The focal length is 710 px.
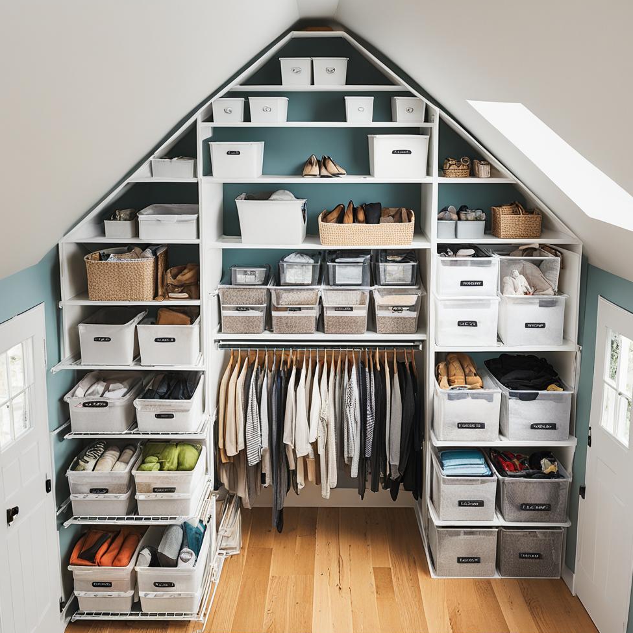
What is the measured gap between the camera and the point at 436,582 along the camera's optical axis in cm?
391

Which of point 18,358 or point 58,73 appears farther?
point 18,358

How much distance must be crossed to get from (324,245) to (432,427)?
1.22 metres

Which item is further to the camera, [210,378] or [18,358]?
[210,378]

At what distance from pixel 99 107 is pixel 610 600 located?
3.10 m

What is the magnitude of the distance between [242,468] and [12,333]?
1.68 m

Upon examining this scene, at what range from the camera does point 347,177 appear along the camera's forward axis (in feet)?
12.7

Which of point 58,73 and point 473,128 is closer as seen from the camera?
point 58,73

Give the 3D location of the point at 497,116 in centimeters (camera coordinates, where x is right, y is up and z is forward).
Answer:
(82, 90, 318)

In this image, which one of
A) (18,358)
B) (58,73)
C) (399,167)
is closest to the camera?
(58,73)

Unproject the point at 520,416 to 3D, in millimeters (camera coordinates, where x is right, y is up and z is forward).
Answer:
(1111, -545, 3840)

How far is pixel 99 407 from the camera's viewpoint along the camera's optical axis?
369 cm

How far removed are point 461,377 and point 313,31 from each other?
210 cm

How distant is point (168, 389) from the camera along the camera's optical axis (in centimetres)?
390

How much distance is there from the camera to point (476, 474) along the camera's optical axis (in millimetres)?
3864

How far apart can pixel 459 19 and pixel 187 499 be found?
266cm

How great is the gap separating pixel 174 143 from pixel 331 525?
253cm

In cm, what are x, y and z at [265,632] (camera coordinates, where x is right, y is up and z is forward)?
(-25, -157, 352)

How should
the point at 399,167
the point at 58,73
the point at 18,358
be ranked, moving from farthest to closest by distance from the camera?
the point at 399,167 → the point at 18,358 → the point at 58,73

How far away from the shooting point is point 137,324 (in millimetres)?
3823

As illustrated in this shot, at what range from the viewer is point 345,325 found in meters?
4.00

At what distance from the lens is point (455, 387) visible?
3884mm

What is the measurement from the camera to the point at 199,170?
3760 mm
